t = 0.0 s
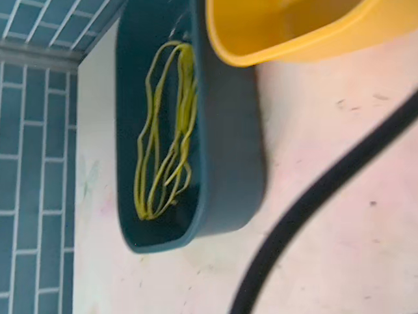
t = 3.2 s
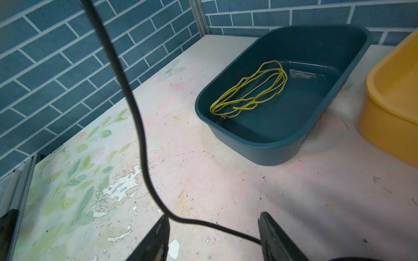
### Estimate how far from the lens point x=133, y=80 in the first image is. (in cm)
46.6

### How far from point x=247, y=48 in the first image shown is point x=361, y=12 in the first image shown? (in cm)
11.3

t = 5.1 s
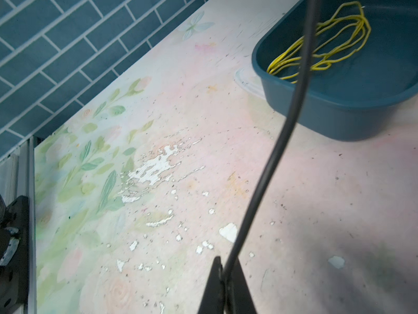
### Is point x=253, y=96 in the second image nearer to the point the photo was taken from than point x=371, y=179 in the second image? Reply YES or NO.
NO.

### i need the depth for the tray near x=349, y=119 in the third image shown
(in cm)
14.6

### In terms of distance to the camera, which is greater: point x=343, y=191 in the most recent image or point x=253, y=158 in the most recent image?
point x=253, y=158 in the most recent image

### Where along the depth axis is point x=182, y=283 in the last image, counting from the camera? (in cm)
18.2

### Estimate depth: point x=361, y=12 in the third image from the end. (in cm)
19.8

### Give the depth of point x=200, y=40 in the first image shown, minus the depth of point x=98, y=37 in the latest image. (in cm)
-15.8

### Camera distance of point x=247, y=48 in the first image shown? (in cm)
30.2

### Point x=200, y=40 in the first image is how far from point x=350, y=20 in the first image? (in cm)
14.1

